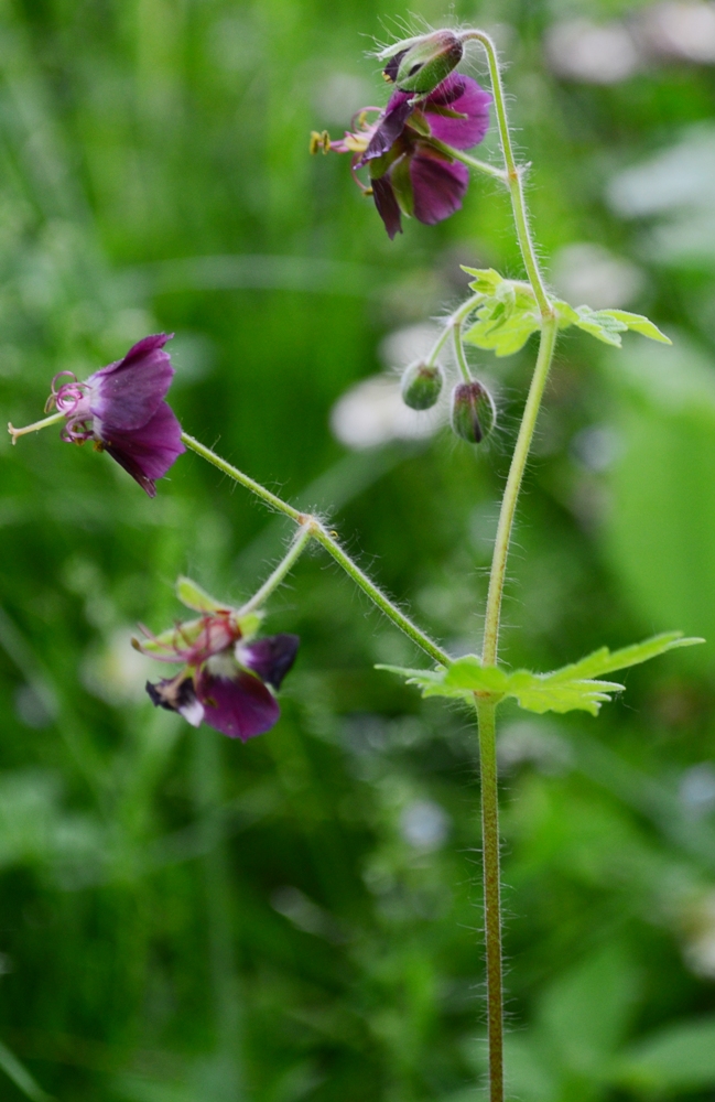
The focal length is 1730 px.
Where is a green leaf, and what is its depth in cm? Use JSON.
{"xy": [542, 684], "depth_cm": 20.1}
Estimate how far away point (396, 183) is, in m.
0.22
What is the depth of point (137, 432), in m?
0.20
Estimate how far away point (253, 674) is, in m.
0.21
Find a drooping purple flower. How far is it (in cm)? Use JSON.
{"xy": [418, 150], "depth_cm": 22.2}
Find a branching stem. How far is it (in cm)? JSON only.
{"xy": [325, 542], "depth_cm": 20.0}
